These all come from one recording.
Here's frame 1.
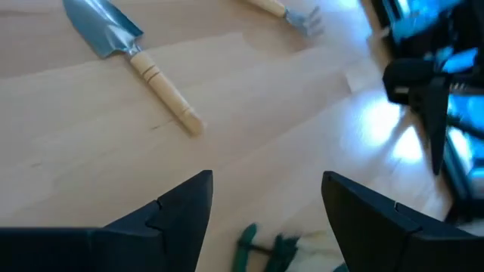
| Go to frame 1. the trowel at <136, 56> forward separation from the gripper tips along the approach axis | 14.5 cm |
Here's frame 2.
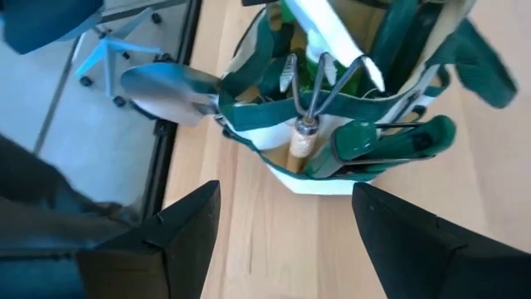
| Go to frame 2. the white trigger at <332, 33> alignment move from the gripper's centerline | right: 3.1 cm, then up: 6.3 cm |
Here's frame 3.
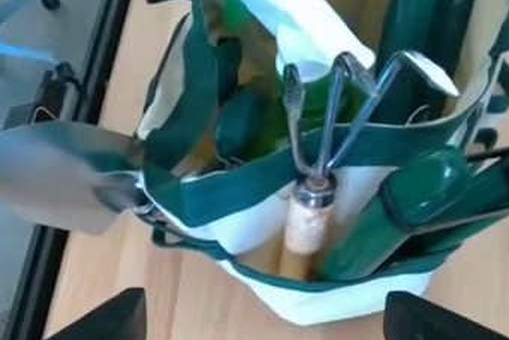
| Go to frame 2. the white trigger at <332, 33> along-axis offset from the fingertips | 8.1 cm |
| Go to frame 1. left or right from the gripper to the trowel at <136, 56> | left |
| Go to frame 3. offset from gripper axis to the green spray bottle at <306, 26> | right: 1.8 cm, then up: 6.3 cm |
